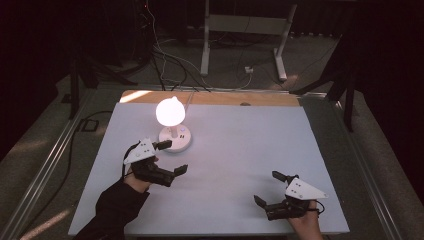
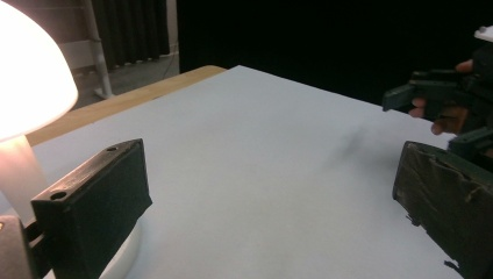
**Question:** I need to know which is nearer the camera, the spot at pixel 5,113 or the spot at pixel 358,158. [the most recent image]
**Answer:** The spot at pixel 5,113.

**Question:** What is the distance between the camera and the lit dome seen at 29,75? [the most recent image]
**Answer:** 11.8 centimetres.

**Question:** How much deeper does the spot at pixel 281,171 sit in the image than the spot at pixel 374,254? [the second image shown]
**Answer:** 9.0 centimetres.

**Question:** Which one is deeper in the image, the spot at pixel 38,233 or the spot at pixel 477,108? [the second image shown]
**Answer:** The spot at pixel 477,108.

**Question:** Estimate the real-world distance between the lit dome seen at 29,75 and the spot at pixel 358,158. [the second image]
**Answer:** 37.2 centimetres.

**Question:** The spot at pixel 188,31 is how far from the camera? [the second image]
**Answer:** 131.1 centimetres.

